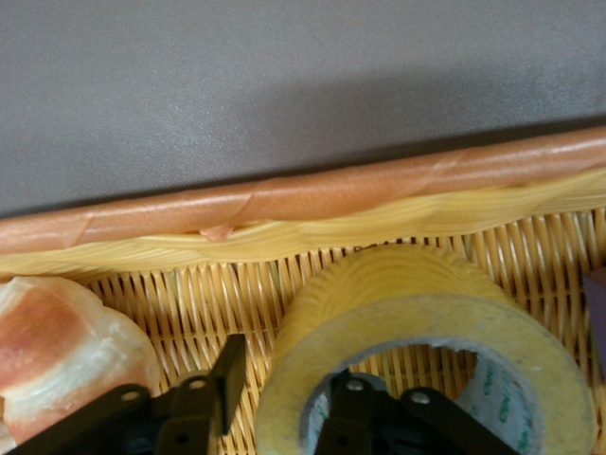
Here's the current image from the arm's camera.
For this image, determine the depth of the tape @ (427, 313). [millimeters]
approximately 111 millimeters

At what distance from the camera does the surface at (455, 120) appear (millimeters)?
approximately 147 millimeters

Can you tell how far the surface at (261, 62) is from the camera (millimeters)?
approximately 146 millimeters

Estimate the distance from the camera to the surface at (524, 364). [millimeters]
approximately 114 millimeters

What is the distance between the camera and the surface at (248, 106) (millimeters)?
approximately 150 millimeters

